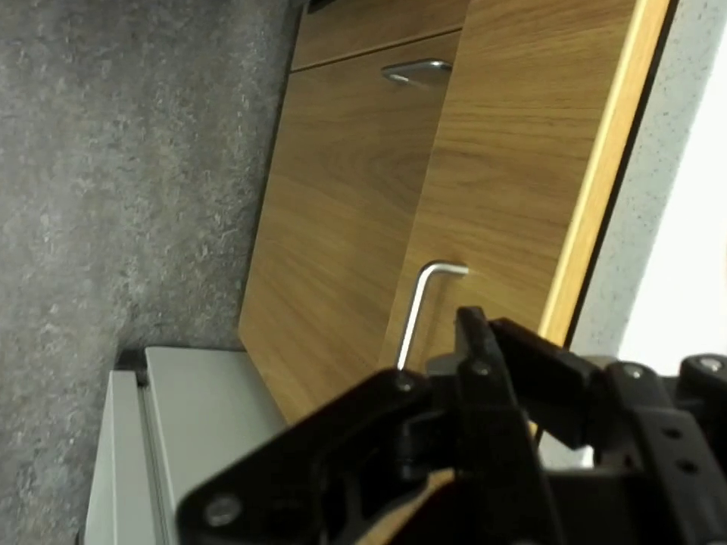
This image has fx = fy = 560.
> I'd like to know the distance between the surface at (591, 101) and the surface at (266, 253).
approx. 69.8 centimeters
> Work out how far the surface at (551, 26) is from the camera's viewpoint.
approx. 29.3 centimeters
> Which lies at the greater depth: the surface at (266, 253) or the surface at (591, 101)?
the surface at (266, 253)
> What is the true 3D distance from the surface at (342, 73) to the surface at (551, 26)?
approx. 46.5 centimeters
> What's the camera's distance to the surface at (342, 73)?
approx. 72.2 centimeters
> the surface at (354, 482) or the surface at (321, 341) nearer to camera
the surface at (354, 482)
